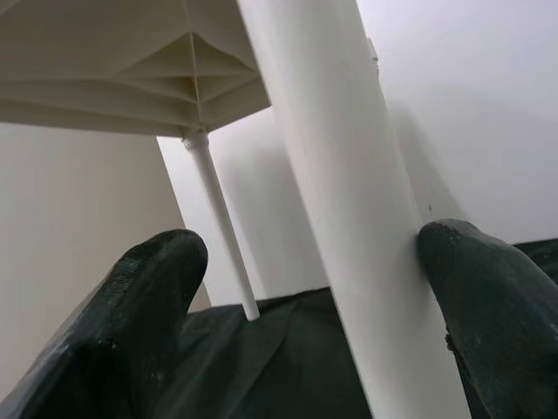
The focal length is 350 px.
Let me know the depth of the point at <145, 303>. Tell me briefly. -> It's roughly 6.6 cm from the lens.
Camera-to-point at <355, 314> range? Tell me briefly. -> Close to 10.0 cm.
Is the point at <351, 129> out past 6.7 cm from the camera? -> yes
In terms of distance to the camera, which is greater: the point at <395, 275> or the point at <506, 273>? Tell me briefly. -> The point at <395, 275> lies farther out.
